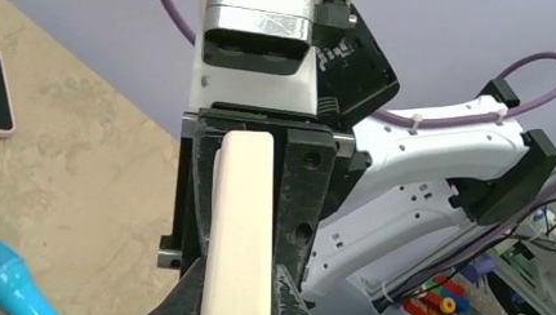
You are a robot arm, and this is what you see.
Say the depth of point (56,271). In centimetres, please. 59.3 centimetres
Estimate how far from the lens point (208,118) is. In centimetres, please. 23.8 centimetres
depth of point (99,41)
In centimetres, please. 85.8 centimetres
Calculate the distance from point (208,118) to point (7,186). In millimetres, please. 473 millimetres
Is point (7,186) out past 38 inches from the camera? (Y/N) N
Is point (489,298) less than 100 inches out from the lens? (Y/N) Y
